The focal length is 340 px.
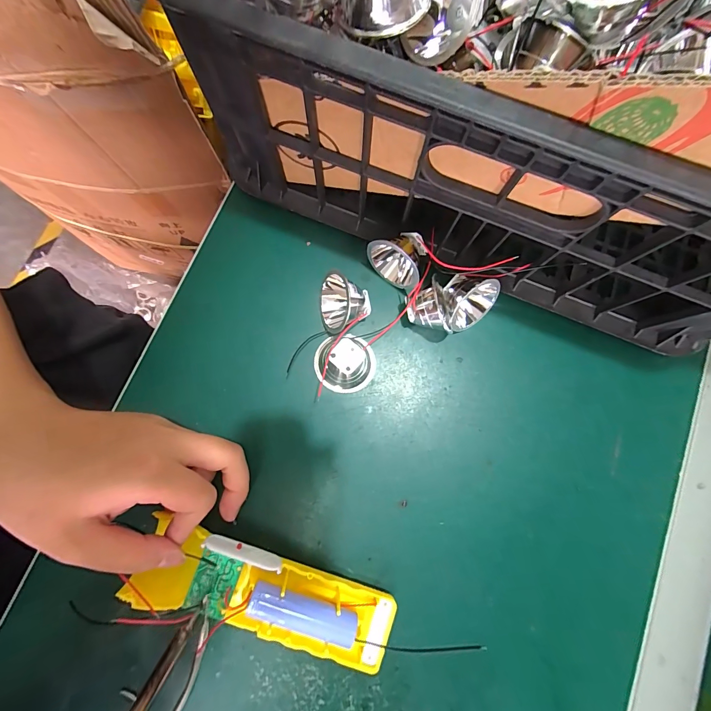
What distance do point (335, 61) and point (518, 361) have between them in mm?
219

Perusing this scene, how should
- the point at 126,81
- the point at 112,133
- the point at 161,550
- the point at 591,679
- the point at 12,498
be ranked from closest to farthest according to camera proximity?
the point at 12,498
the point at 161,550
the point at 591,679
the point at 126,81
the point at 112,133

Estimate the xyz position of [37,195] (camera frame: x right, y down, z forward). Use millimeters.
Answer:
(-513, -259, 545)

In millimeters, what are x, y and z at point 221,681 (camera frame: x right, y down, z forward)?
(-87, 211, 219)

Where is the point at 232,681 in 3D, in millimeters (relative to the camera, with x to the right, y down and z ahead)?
(-80, 211, 219)

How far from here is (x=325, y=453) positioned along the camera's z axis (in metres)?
0.248

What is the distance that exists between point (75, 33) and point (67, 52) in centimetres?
2.1

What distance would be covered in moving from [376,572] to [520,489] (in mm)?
118

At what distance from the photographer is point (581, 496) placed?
243 millimetres

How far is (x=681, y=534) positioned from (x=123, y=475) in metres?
0.359

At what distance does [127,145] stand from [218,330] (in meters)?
0.327

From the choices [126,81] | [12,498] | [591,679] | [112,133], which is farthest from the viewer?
[112,133]

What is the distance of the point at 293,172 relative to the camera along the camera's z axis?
0.248 meters

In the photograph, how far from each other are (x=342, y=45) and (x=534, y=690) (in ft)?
1.241

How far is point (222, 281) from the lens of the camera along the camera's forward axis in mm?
269

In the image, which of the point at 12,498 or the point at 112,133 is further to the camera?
the point at 112,133

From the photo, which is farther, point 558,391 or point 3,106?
point 3,106

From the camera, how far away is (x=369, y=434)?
0.821 feet

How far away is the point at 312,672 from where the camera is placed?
221 millimetres

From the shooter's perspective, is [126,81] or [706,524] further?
[126,81]

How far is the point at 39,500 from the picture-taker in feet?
0.532

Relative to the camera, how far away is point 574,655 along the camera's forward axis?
0.225m

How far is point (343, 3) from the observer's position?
0.511 ft
